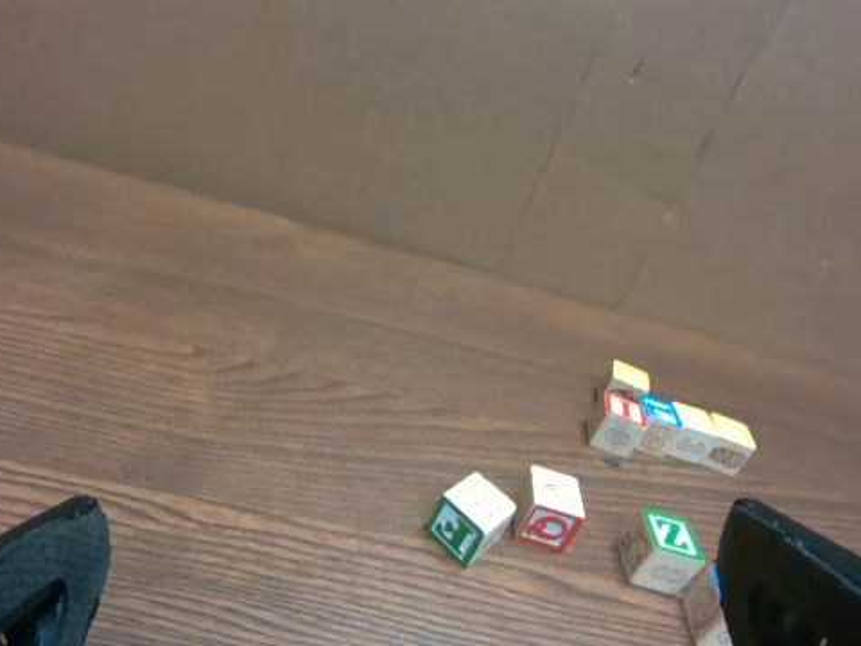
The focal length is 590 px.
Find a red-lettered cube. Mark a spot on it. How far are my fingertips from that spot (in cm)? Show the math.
Where the fingertips would meet: pixel (399, 530), depth ~ 9.5 cm
Red-lettered cube: pixel (549, 517), depth ~ 31.5 cm
Forward = object depth - fingertip depth = 31.5 - 9.5 = 22.0 cm
Right of the fingertips ~ 7.9 cm
Down from the fingertips ~ 7.1 cm
Distance = sqrt(forward**2 + right**2 + down**2) = sqrt(22.0**2 + 7.9**2 + 7.1**2) = 24.4 cm
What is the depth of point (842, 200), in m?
0.598
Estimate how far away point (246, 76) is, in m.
0.544
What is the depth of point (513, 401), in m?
0.442
